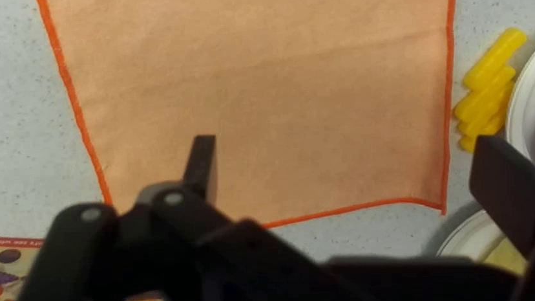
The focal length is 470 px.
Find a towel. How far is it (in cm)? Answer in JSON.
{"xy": [253, 26], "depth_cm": 32.8}
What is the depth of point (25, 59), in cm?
32.2
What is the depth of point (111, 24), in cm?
31.7
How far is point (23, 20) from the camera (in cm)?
31.1
